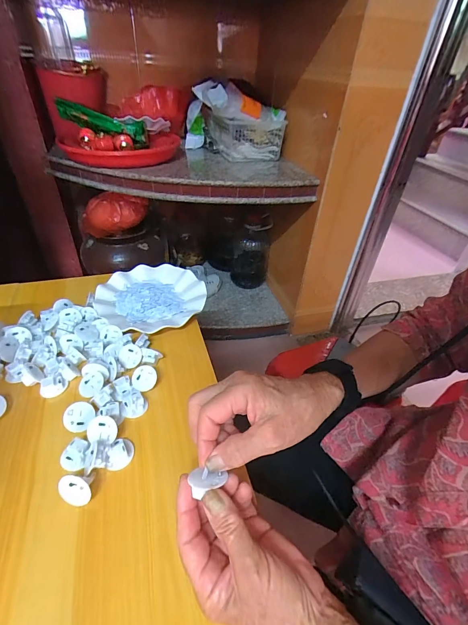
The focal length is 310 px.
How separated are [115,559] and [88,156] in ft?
2.96

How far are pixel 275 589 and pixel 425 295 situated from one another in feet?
5.03

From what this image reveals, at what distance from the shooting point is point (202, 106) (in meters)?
0.98

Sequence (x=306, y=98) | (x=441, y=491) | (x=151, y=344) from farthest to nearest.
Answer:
(x=306, y=98), (x=151, y=344), (x=441, y=491)

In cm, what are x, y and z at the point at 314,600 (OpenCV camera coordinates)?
(5.6, 20.1, 21.7)

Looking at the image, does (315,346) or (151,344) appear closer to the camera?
(151,344)

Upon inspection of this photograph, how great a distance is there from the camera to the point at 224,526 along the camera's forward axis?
23.6 centimetres

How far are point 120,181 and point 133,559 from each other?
890mm

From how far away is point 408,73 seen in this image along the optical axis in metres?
0.73

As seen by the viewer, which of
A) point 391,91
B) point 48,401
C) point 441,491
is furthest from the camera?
point 391,91

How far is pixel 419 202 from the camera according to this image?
6.081 feet

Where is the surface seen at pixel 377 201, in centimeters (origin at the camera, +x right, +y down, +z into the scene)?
(43.4, -33.6, 94.2)

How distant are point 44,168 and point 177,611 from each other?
1154 mm

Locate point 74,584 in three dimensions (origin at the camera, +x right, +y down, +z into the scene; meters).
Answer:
(-0.133, 0.225, 0.258)

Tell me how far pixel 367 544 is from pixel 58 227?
1282 mm

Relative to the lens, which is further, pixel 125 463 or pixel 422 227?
pixel 422 227

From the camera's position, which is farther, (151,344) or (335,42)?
(335,42)

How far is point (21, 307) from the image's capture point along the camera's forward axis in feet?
1.74

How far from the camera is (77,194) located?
1.08 meters

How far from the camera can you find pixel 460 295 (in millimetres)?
325

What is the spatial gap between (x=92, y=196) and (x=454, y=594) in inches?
49.34

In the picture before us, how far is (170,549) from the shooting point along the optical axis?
28.2 cm

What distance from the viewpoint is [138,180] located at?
0.87 metres
